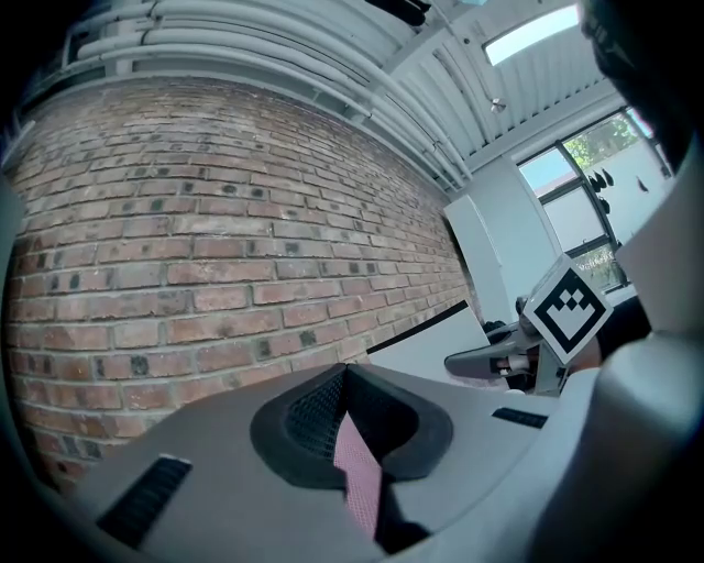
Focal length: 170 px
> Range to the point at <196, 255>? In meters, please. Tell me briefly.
Close to 0.278 m.
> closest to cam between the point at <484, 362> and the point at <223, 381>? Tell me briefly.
Should be the point at <484, 362>.
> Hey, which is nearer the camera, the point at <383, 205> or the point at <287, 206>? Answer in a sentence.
The point at <287, 206> is nearer the lens.
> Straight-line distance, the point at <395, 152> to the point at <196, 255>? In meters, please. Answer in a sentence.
It comes to 1.758 m.
